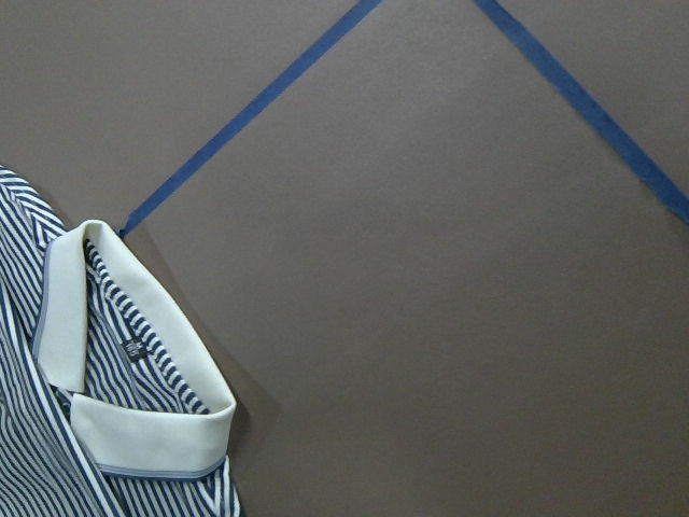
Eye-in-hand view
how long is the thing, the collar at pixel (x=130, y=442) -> I'd put the collar at pixel (x=130, y=442) at 181mm.
